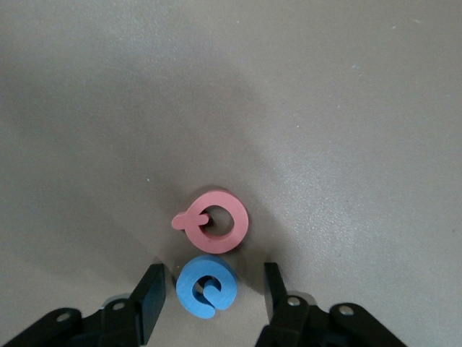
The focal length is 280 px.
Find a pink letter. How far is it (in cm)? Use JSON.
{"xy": [214, 222], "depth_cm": 15.0}
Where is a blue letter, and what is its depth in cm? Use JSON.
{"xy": [208, 287], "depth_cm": 14.7}
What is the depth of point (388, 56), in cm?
14.3
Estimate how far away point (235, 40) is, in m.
0.140
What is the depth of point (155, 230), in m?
0.150
